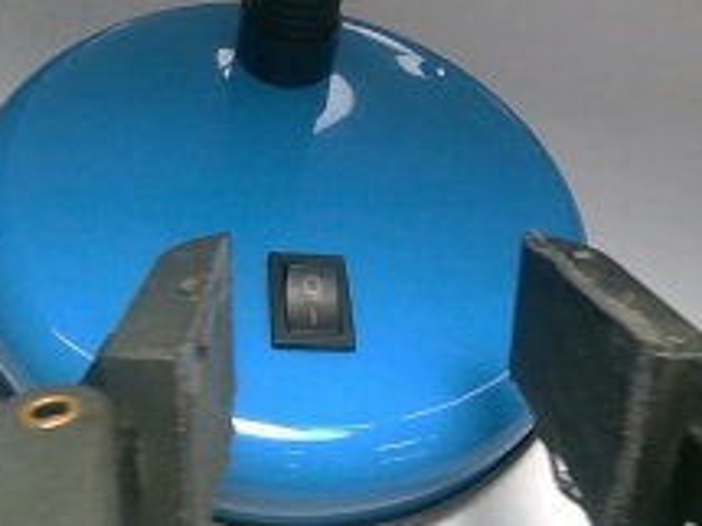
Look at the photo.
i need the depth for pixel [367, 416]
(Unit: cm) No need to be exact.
Approximately 12 cm.
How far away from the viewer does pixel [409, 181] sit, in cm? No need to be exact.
16 cm or so.
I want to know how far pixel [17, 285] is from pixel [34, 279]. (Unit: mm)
Looks like 3 mm.
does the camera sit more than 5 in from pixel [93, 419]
no
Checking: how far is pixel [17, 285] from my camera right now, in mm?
Looks like 124 mm.
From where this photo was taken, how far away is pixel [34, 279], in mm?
Depth: 125 mm.
